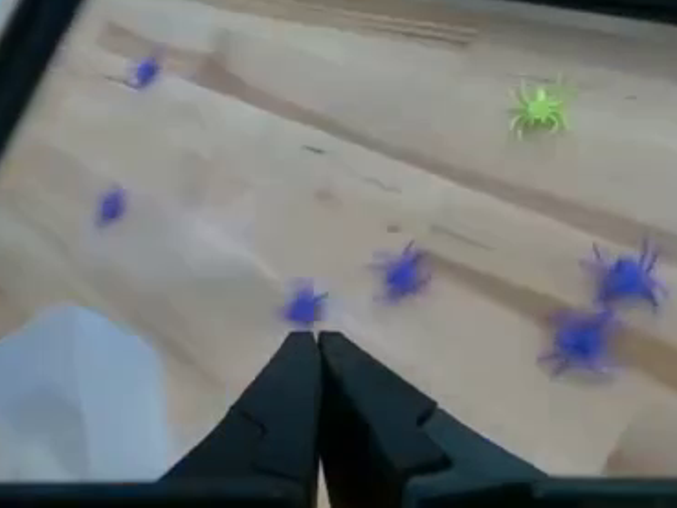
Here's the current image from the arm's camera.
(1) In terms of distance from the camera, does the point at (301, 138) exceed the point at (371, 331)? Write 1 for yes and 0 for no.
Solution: 1
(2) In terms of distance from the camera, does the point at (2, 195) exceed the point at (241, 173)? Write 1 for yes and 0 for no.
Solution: 1
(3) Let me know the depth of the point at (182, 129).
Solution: 40.1 centimeters
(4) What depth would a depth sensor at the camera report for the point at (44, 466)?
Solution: 37.2 centimeters
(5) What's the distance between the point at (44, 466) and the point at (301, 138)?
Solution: 27.1 centimeters
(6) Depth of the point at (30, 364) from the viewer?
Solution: 38.5 centimeters
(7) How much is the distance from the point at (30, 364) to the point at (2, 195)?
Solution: 17.9 centimeters
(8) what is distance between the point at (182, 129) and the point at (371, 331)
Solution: 20.3 centimeters
